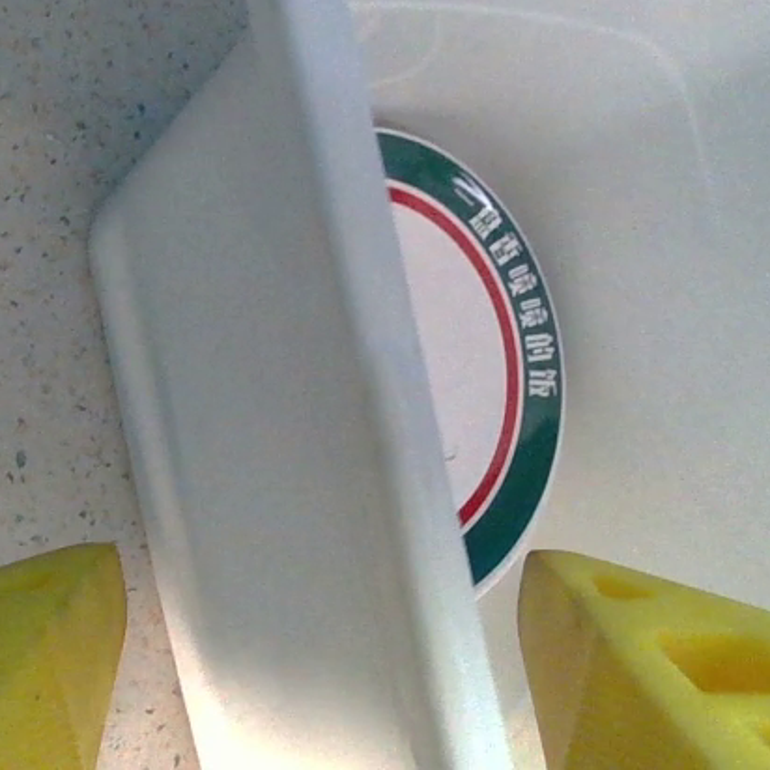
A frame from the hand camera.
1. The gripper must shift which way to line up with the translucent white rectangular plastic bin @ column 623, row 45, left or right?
right
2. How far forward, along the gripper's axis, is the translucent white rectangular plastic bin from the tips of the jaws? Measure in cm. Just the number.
20.3
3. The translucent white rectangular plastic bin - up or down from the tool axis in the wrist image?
up
